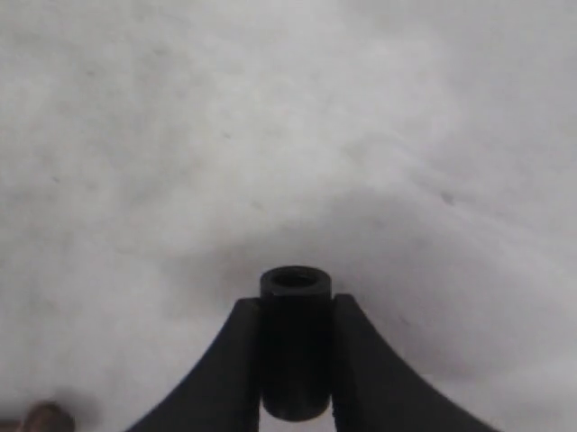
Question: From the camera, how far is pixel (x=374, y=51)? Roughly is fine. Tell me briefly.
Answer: Roughly 5 inches from the viewpoint.

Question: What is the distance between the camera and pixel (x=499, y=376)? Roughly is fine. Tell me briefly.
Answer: Pixel (x=499, y=376) sits about 6 inches away.

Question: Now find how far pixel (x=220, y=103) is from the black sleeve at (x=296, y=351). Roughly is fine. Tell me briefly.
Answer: About 3 inches, straight-line.

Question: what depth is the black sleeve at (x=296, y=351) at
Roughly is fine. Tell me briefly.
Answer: 4 inches.

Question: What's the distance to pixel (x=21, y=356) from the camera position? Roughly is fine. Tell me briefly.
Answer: Somewhere near 6 inches.

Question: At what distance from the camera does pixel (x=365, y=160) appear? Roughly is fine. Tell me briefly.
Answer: It's roughly 5 inches from the lens.

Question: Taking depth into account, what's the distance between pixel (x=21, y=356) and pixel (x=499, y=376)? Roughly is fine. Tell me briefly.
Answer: Just about 6 inches.

